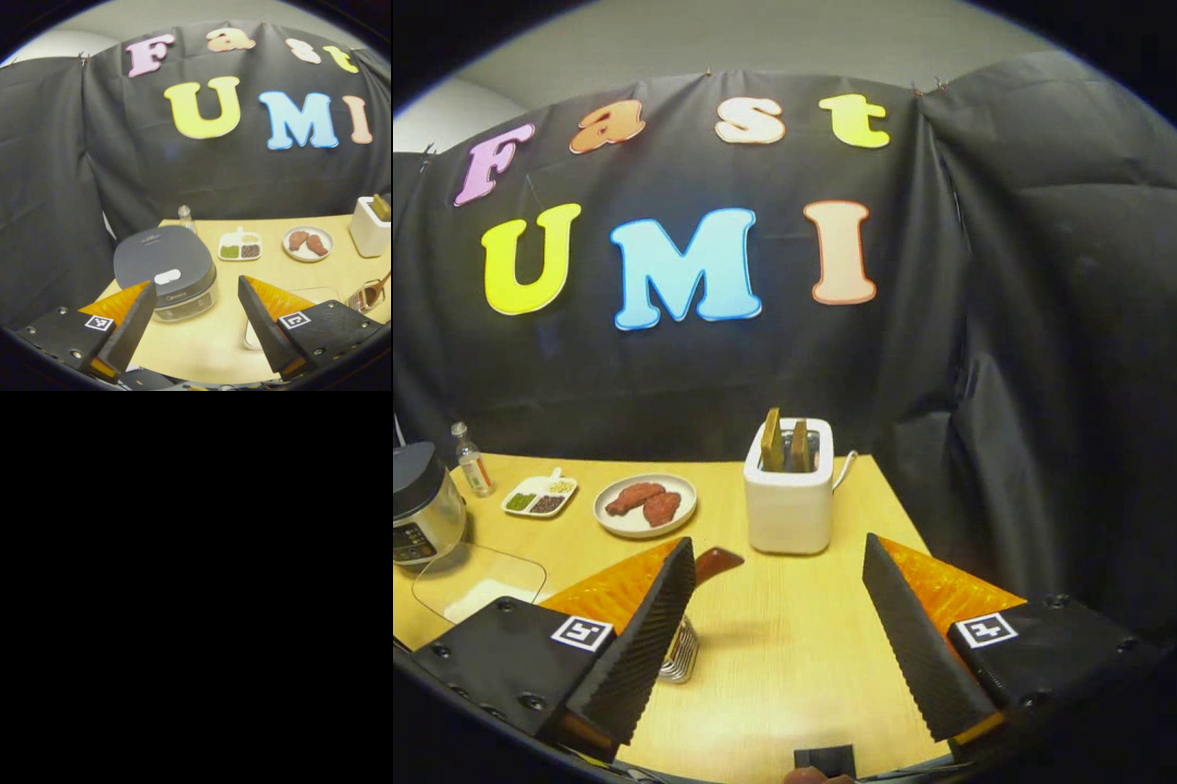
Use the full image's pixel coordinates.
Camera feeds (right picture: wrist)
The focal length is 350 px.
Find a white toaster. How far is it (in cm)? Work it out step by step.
Position in the image: (790, 484)
Endpoints: (744, 486), (832, 486)
Span in pixels = 832 - 744 = 88 px
Physical span ~ 11.5 cm
Depth = focal length * physical span / span in pixels = 350 * 11.5 / 88 = 45.7 cm
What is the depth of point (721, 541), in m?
0.517
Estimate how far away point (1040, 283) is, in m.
0.560
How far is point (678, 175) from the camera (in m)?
0.696
